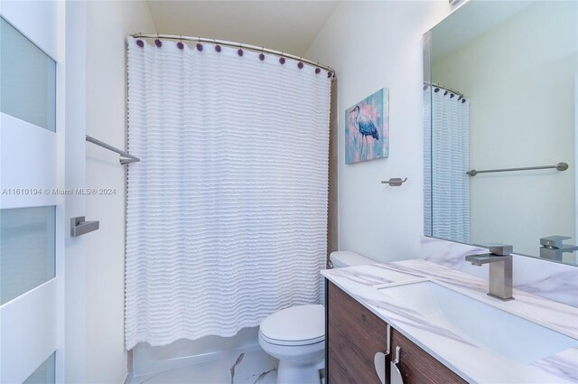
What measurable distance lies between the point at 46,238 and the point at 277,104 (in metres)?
1.36

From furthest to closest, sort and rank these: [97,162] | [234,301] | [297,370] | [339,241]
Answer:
1. [339,241]
2. [234,301]
3. [297,370]
4. [97,162]

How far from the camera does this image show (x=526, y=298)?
661 mm

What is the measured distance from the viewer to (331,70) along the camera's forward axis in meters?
1.74

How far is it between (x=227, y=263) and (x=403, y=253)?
3.48 feet

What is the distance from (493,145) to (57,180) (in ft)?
4.88

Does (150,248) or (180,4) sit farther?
(180,4)

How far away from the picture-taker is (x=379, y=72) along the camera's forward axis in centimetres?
130

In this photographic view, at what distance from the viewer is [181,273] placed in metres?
1.37

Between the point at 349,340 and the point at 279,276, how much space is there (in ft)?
2.82

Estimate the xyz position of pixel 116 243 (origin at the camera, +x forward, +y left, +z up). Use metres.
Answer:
(1.19, 0.94, -0.28)

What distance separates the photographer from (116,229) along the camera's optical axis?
1186 millimetres

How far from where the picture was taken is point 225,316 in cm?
144

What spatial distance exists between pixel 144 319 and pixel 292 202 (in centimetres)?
118

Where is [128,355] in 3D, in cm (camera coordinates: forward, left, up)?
(140, 102, -104)

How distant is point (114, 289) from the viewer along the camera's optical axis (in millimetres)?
1160

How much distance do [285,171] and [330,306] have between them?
0.95m

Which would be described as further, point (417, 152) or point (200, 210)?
point (200, 210)

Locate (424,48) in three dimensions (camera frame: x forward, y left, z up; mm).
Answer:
(1034, -639, 679)

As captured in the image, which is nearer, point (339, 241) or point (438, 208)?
point (438, 208)

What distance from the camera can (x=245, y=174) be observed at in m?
1.49

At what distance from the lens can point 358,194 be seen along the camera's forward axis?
4.93 feet

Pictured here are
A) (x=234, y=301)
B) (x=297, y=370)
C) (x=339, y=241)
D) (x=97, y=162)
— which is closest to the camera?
(x=97, y=162)
